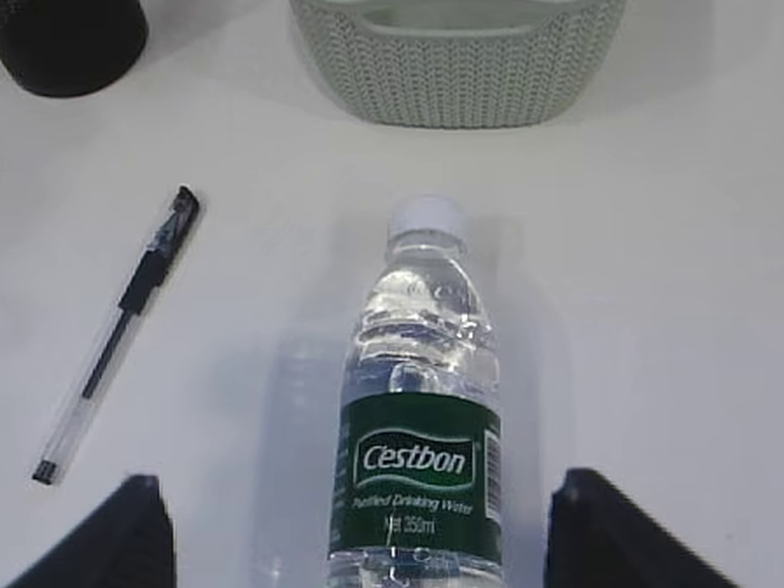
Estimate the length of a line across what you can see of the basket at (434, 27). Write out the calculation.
Physical size: about 13.1 cm
Opposite edges: (300, 28), (615, 28)
Size in pixels = 615 - 300 = 315 px
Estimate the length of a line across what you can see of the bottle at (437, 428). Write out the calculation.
Physical size: about 5.6 cm
Opposite edges: (341, 424), (498, 432)
Size in pixels = sqrt((498 - 341)^2 + (432 - 424)^2) = 157 px
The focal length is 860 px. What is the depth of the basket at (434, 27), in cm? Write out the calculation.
Depth = focal length * physical size / size in pixels = 860 * 13.1 / 315 = 35.8 cm
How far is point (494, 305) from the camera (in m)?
0.37
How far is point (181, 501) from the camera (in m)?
0.35
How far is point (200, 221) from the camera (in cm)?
41.1
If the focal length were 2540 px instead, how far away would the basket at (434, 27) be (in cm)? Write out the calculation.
Depth = focal length * physical size / size in pixels = 2540 * 13.1 / 315 = 105.6 cm
